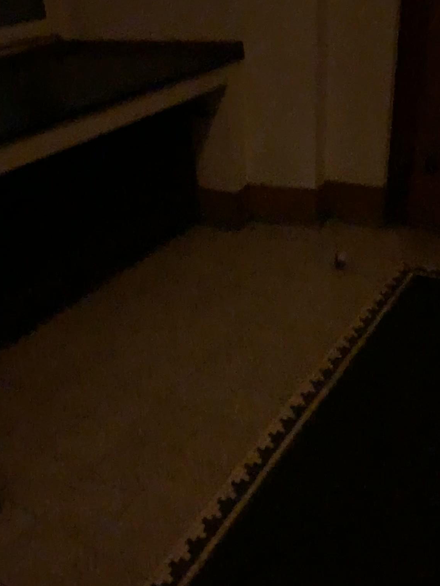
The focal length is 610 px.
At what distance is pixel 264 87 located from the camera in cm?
318

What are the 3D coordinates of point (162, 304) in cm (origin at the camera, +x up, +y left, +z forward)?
(-5, 26, 275)

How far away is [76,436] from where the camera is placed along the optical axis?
2058mm

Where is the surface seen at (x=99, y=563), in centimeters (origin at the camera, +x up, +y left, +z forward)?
(-73, 32, 163)

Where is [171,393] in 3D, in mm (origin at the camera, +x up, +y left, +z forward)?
(-367, 177, 2224)

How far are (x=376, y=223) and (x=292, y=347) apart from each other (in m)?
1.23

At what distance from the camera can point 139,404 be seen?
2177 millimetres

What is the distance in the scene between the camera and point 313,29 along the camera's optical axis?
2.98 meters

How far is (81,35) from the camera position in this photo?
3.41m

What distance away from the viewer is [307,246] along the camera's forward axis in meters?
3.15

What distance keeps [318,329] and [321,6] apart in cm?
161

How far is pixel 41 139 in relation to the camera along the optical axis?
87.2 inches

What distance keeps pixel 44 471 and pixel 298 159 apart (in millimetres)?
2115

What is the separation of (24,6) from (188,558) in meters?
3.11

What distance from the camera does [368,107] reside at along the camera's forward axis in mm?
3138

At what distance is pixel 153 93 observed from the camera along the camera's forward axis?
267cm
